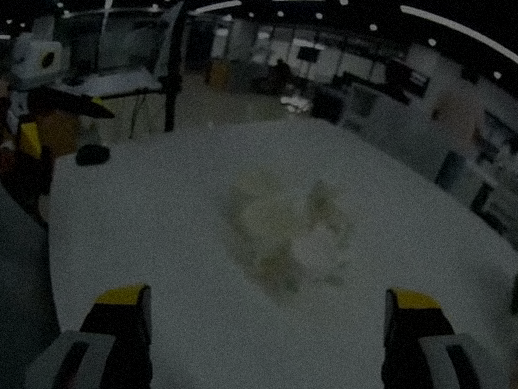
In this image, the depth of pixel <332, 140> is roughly 880 millimeters.
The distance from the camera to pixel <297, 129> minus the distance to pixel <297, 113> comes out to -3411 millimeters.
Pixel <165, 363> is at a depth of 172 millimeters.
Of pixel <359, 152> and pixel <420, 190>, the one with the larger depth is pixel <359, 152>.
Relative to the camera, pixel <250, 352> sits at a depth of 206 millimeters.
